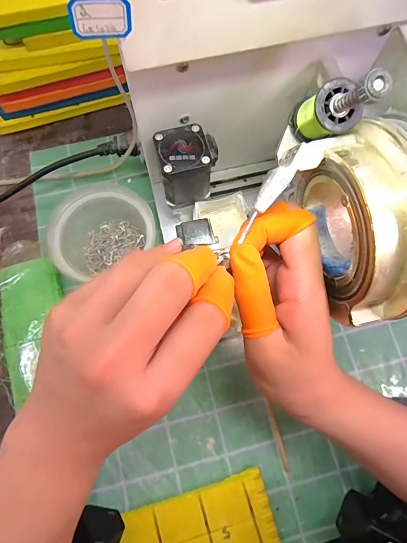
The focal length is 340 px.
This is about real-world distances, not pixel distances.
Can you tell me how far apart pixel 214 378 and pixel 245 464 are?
0.259ft

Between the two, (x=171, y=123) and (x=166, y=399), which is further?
(x=171, y=123)

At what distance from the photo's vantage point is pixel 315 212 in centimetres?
23.3

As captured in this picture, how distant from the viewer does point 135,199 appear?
12.78 inches

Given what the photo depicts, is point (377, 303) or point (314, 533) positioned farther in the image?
point (314, 533)

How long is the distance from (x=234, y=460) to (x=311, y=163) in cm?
25.9

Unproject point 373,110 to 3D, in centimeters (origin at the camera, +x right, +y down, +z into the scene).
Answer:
(10.4, -9.8, 20.8)

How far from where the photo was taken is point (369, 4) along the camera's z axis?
0.613 ft

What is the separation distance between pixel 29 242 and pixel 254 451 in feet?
1.02

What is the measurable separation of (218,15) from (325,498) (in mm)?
369

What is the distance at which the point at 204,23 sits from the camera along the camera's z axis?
0.571ft

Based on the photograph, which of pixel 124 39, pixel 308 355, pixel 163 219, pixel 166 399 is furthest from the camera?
pixel 163 219

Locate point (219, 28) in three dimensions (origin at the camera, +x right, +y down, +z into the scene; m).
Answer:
(0.009, -0.127, 0.178)

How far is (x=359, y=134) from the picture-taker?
0.19 m

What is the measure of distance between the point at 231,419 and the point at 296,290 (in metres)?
0.17

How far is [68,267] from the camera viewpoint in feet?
1.02

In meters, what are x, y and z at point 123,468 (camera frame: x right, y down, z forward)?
(-0.072, 0.177, 0.299)

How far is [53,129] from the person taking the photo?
1.328 ft

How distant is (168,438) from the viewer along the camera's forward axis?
308 mm

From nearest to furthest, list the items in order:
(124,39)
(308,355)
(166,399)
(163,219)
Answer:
1. (166,399)
2. (124,39)
3. (308,355)
4. (163,219)

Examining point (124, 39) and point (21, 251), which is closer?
point (124, 39)

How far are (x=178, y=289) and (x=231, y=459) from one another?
0.746 ft

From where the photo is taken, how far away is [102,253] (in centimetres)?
33.9
